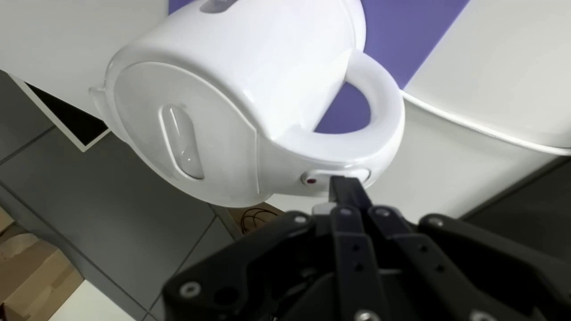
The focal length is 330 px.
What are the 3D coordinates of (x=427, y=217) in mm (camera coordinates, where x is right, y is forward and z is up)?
(53, 124, -21)

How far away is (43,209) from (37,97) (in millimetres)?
414

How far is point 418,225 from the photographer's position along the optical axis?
0.124m

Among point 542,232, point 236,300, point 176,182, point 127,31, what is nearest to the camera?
point 236,300

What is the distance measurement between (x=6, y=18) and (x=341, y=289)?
25.35 inches

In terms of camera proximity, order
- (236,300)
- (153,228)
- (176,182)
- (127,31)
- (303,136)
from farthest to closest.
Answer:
1. (153,228)
2. (127,31)
3. (176,182)
4. (303,136)
5. (236,300)

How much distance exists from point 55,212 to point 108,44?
1037mm

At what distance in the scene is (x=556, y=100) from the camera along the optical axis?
10.68 inches

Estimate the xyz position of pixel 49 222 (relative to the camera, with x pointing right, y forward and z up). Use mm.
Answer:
(-862, 1188, -217)

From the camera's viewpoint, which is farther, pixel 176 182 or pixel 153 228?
pixel 153 228

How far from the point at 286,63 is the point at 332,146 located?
5.7cm

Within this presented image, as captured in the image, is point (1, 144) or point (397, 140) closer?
point (397, 140)

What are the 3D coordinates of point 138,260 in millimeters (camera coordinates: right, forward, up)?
(-686, 1503, -449)

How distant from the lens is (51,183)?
1187 millimetres

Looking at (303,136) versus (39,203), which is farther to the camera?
(39,203)

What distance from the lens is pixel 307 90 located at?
0.202m

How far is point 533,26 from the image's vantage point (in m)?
0.245

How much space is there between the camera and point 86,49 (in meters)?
0.461

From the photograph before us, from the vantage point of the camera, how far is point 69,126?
1.097 meters

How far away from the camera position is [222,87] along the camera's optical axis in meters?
0.161

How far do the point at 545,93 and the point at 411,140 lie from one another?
4.63 inches

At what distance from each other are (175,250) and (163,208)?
24.4 centimetres

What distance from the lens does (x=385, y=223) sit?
0.394 feet
